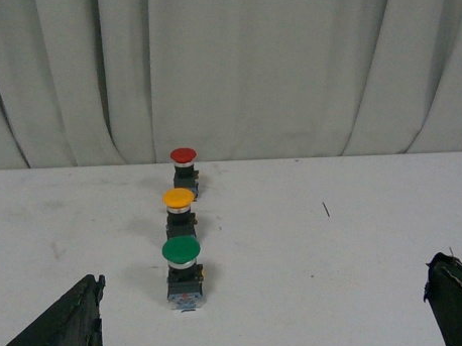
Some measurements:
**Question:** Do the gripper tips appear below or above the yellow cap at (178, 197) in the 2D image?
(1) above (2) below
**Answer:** 2

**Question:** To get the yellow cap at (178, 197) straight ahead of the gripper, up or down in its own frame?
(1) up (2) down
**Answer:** 2

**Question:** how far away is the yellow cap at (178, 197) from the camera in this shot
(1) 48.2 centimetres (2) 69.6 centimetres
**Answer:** 1

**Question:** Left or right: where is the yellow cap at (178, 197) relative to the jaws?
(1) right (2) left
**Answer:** 2

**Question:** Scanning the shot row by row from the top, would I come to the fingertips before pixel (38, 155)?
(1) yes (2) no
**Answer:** 2

